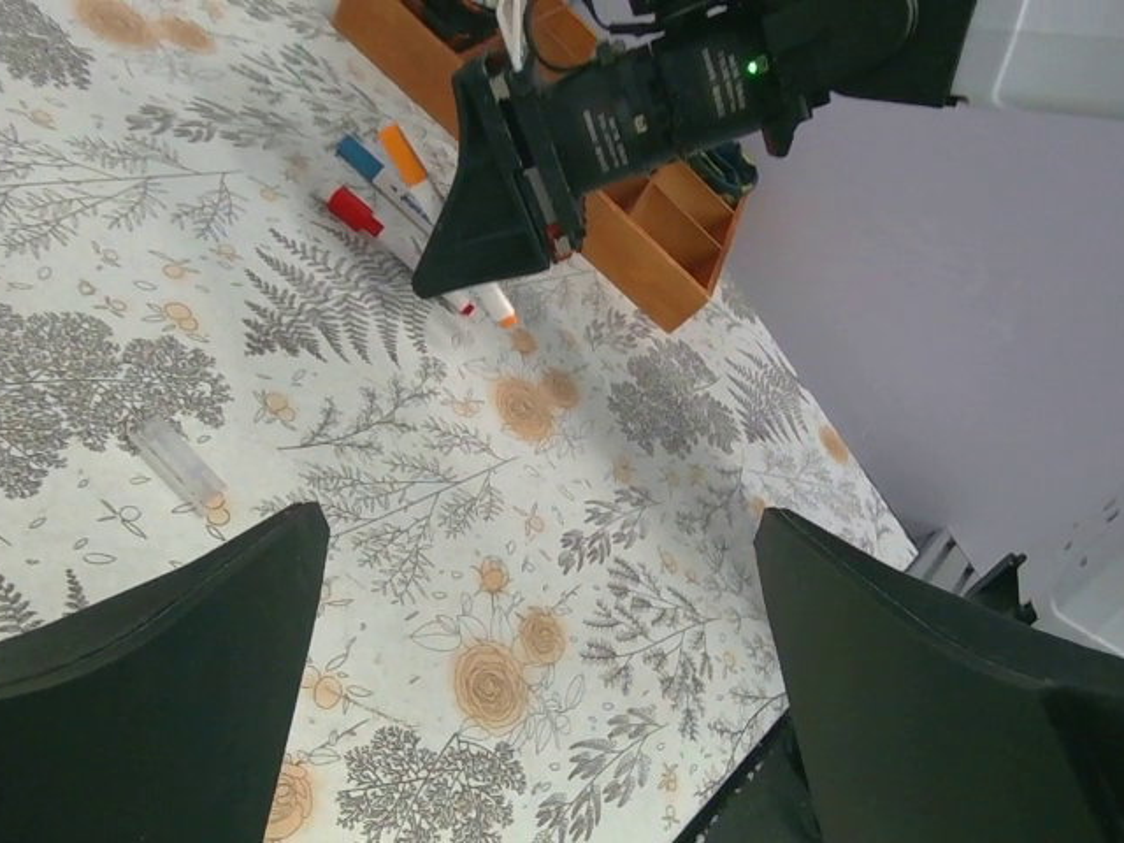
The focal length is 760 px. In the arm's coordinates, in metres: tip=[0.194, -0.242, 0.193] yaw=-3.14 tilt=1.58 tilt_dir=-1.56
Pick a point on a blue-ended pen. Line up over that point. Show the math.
Blue-ended pen: pixel (353, 150)
Going straight down, the gripper lands at: (239, 761)
Error right in the image ~ -0.032 m, ignoring height (the point only appears right of the landing spot because of the viewpoint)
Error up in the image ~ 0.359 m
Image right, in the arm's axes = (cos(yaw), sin(yaw)) = (cos(-3.14), sin(-3.14)) = (-1.000, -0.002)
Image up, in the arm's axes = (-sin(yaw), cos(yaw)) = (0.002, -1.000)
Move = error right * image right + error up * image up = -0.032 * (-1.000, -0.002) + 0.359 * (0.002, -1.000) = (0.033, -0.359) m
Target = tip + move = (0.194, -0.242) + (0.033, -0.359) = (0.227, -0.601) m
Distance to move = sqrt(0.033**2 + (-0.359)**2) = 0.361 m
Lined up to begin with (within 0.02 m)? 0.361 >= 0.02, so no
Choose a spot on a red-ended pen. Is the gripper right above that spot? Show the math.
Red-ended pen: pixel (343, 202)
Going straight down, the gripper lands at: (239, 761)
Error right in the image ~ -0.029 m, ignoring height (the point only appears right of the landing spot because of the viewpoint)
Error up in the image ~ 0.302 m
Image right, in the arm's axes = (cos(yaw), sin(yaw)) = (cos(-3.14), sin(-3.14)) = (-1.000, -0.002)
Image up, in the arm's axes = (-sin(yaw), cos(yaw)) = (0.002, -1.000)
Move = error right * image right + error up * image up = -0.029 * (-1.000, -0.002) + 0.302 * (0.002, -1.000) = (0.030, -0.302) m
Target = tip + move = (0.194, -0.242) + (0.030, -0.302) = (0.224, -0.544) m
Distance to move = sqrt(0.030**2 + (-0.302)**2) = 0.303 m
Lined up (within 0.02 m)? 0.303 >= 0.02, so no
